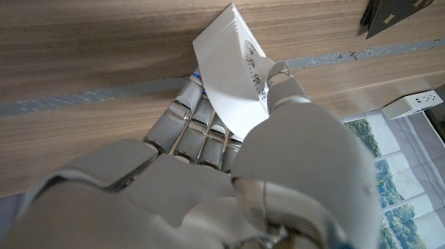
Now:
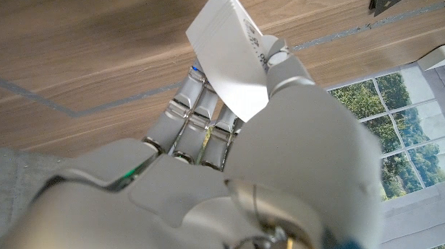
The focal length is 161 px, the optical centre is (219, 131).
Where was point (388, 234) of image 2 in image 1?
out of view
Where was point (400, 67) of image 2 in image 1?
[366, 113]
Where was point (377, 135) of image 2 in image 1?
hidden
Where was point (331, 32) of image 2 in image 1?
[305, 53]
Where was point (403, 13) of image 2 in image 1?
[392, 46]
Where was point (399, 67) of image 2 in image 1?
[365, 113]
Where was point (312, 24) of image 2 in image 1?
[276, 28]
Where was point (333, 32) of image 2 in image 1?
[308, 55]
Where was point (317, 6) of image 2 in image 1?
out of view
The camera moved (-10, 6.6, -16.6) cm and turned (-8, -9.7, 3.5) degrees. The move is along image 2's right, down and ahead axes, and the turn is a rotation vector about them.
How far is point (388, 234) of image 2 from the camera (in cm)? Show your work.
In image 1: out of view, so can't triangulate
Depth ~ 51.3 cm
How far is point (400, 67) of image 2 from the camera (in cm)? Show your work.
In image 1: (366, 113)
Lens distortion: small, but non-square pixels can throw off triangulation
Depth ~ 63.8 cm
